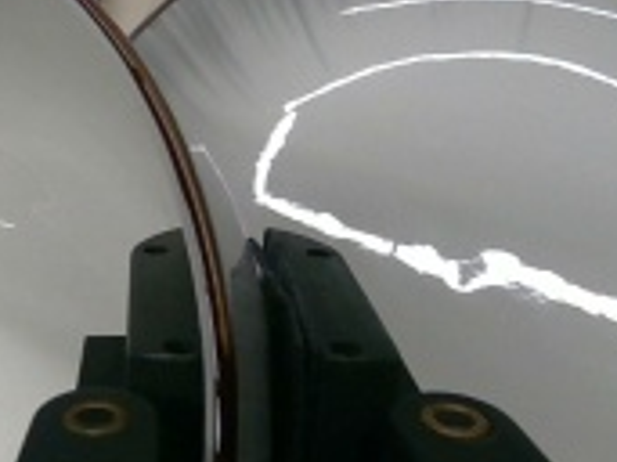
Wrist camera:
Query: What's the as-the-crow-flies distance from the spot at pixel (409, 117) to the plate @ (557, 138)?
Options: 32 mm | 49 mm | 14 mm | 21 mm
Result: 32 mm
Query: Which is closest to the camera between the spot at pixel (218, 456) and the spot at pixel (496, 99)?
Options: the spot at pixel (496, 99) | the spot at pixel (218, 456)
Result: the spot at pixel (218, 456)
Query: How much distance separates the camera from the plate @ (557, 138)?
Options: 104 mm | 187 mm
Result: 187 mm
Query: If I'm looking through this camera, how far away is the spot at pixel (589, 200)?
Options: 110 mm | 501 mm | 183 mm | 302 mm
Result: 183 mm
